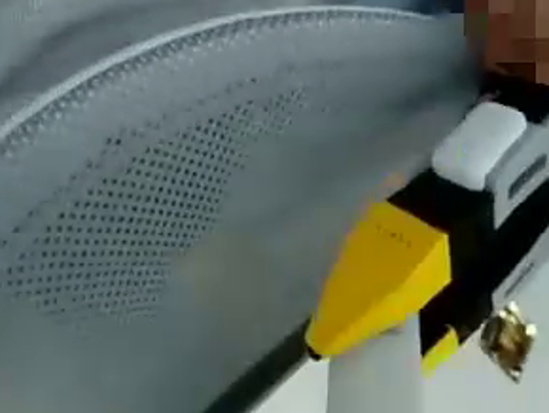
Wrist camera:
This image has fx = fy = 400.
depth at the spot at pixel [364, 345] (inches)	4.4
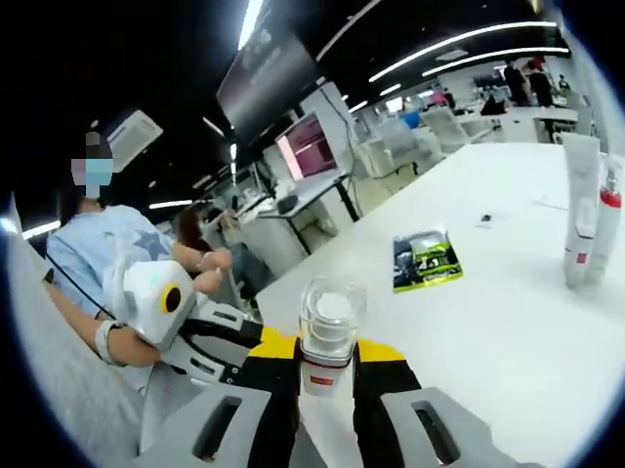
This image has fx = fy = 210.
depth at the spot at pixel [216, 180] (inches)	159.3
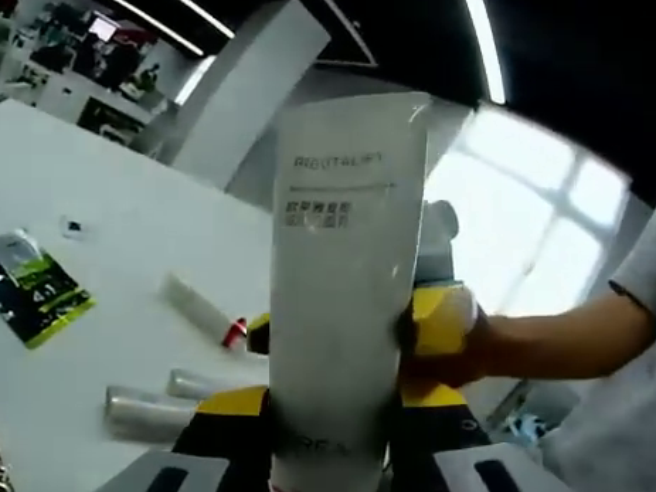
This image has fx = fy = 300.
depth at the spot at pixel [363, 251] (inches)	3.4
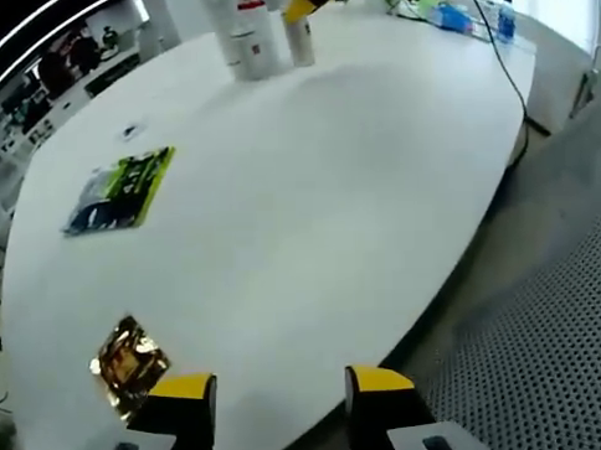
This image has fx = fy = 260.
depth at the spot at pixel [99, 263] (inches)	7.8
